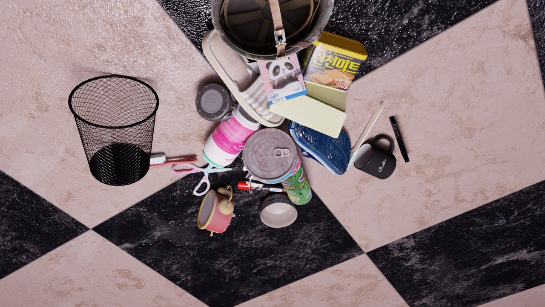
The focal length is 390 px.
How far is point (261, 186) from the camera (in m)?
1.149
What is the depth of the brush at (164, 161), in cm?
106.5
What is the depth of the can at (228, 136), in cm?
99.4
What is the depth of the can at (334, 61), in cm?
88.8
